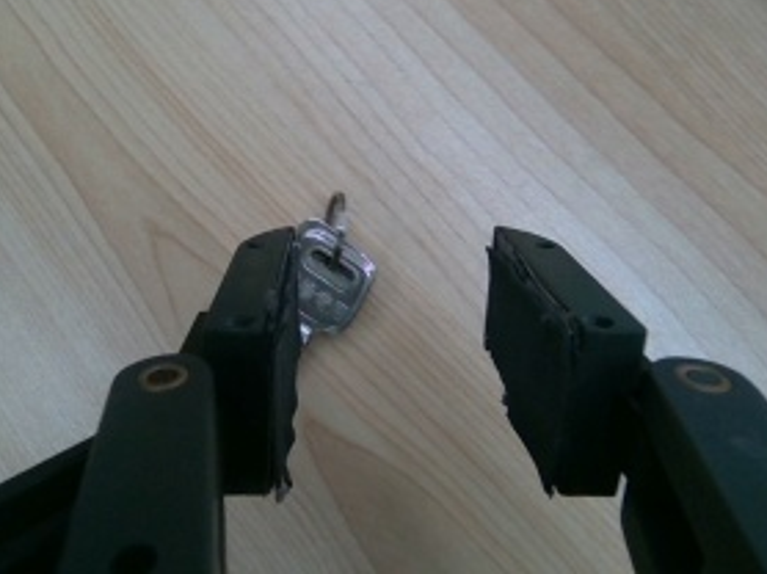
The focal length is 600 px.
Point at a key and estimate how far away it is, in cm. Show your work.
Position in the image: (335, 285)
Edge pixels: (332, 197), (338, 332)
Span in the image = sqrt((338 - 332)^2 + (332 - 197)^2) = 135 px
True span ≈ 3.9 cm
Depth = focal length * true span / span in the image = 600 * 3.9 / 135 = 17.3 cm
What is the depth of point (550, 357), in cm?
7.8
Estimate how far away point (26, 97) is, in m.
0.189
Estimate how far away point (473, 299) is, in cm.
16.4
